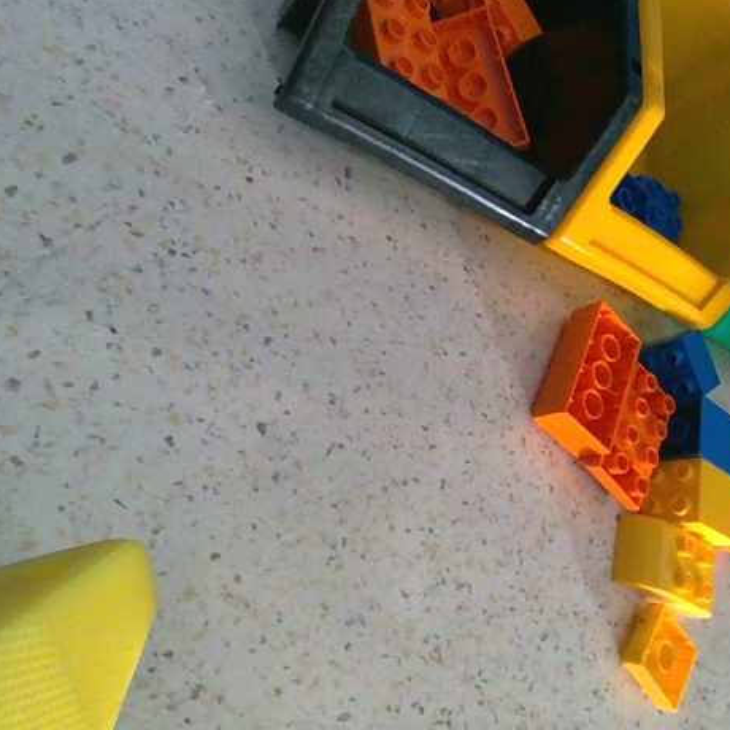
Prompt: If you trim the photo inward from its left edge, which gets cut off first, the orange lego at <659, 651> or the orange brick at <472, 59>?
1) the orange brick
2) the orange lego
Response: 1)

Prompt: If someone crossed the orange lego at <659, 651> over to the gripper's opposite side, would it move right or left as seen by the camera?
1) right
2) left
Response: 2)

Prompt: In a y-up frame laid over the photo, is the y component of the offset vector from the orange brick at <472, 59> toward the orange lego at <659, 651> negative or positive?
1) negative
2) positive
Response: 1)

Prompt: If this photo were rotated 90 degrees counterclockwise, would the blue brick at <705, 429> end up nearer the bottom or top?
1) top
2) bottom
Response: 1)

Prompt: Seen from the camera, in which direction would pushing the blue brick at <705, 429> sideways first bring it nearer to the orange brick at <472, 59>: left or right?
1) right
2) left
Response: 2)

